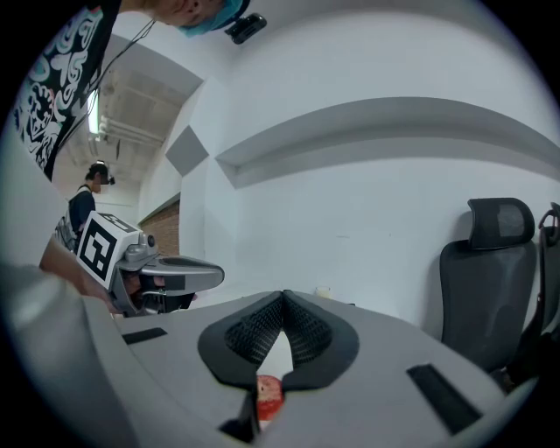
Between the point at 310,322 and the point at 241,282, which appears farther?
the point at 241,282

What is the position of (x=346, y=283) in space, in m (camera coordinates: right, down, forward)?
(0.263, 0.232, 0.473)

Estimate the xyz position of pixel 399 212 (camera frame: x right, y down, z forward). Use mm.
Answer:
(430, -47, 386)

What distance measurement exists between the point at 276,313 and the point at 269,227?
0.57 meters

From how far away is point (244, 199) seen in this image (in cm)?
74.4

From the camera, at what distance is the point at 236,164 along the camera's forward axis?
761 millimetres

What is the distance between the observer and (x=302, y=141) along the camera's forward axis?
0.56m

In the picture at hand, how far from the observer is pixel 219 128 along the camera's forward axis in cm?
65.1

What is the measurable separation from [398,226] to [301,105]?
58.0cm

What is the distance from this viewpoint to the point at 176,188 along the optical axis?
102.6 centimetres

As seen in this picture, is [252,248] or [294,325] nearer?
[294,325]

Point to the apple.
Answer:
(268, 390)

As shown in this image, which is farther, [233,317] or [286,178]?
[286,178]

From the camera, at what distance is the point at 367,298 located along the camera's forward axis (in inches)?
16.82

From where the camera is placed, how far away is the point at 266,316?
0.08 m

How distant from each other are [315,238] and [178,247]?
1.57 m

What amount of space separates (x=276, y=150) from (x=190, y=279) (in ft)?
2.26

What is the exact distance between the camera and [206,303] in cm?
49.2
